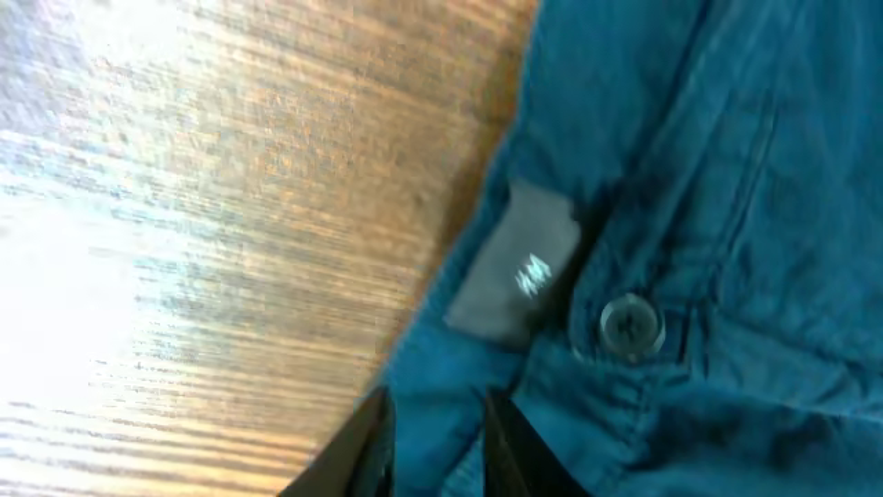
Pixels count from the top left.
[request] how long is the grey label at (x=518, y=262)
A rough figure will do. Write numbers in words.
[reply] Four centimetres
[request] How much distance separates the camera from the button at (x=631, y=325)? A rough figure will do. Write numbers in words.
[reply] Thirteen centimetres
[request] What's the as-the-crow-flies distance from the button at (x=631, y=325) to the grey label at (x=518, y=262)? A rough figure will do. Write numbers in words.
[reply] Four centimetres
